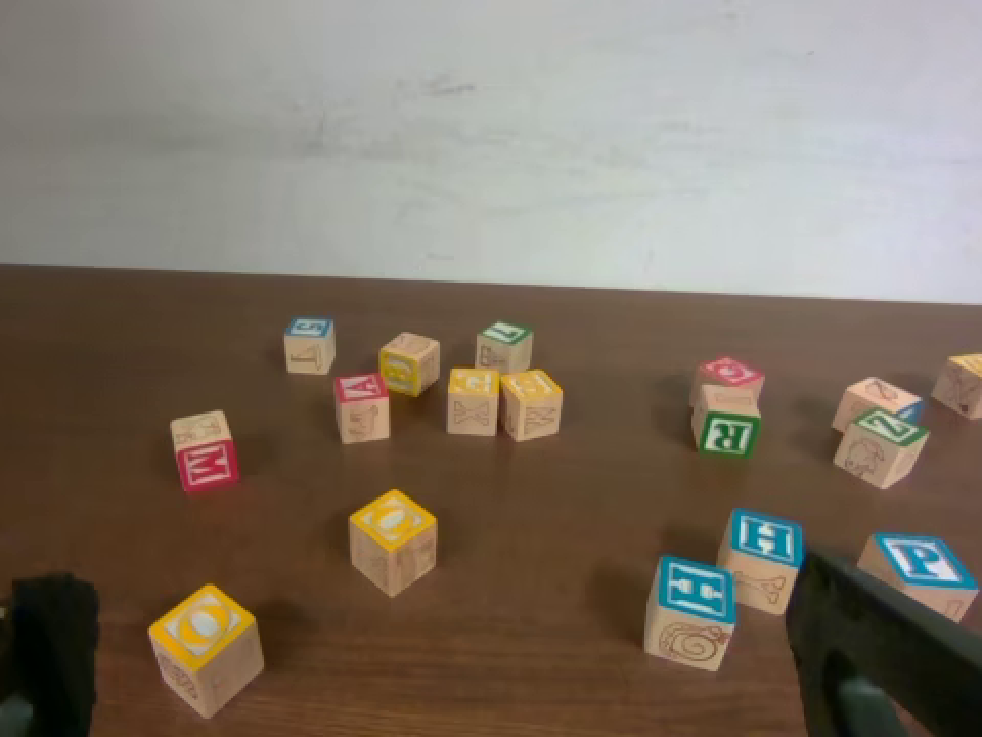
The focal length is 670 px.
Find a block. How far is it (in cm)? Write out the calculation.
Position in the image: (205, 633)
Endpoints: (168, 684), (246, 612)
Size in pixels = √((246 - 168)² + (684 - 612)²) = 106 px
True size ≈ 4.1 cm
Distance = focal length · true size / size in pixels = 670 · 4.1 / 106 = 25.9 cm
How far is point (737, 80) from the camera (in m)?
0.523
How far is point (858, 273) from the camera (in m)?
0.591
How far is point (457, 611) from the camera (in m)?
0.303
